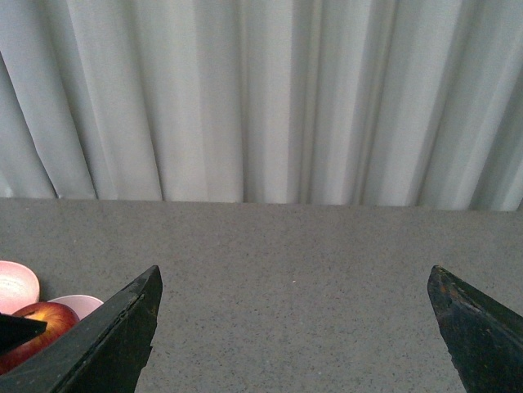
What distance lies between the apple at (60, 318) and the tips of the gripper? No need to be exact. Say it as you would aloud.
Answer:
Thirty-three centimetres
